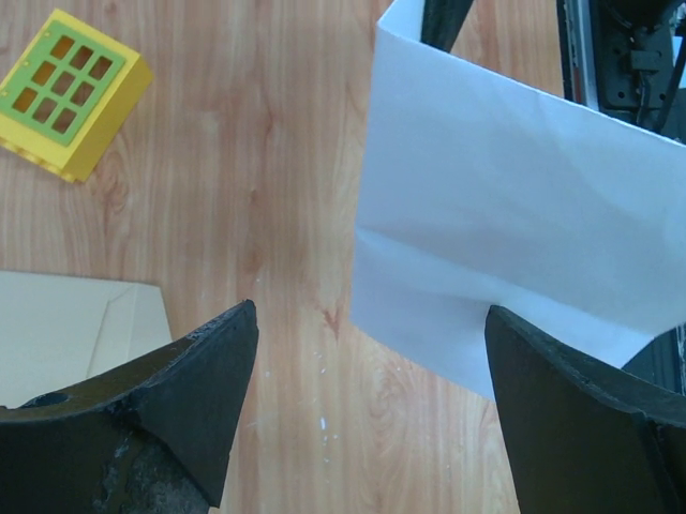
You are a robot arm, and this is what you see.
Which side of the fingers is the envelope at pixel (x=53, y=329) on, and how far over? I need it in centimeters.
left 22.3 cm

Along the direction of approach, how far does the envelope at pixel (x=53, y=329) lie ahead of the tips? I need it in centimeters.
8.3 cm

